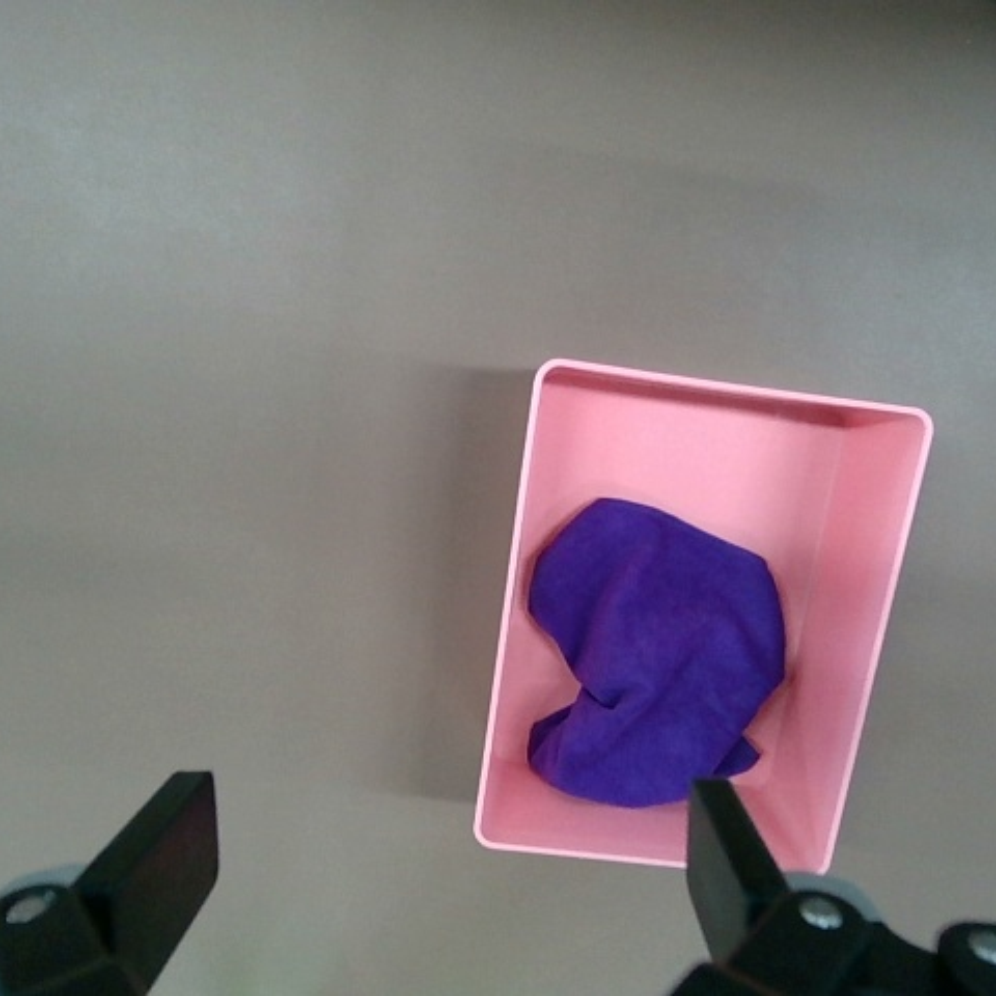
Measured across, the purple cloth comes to 6.4 inches.
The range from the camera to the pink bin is 22.9 inches.
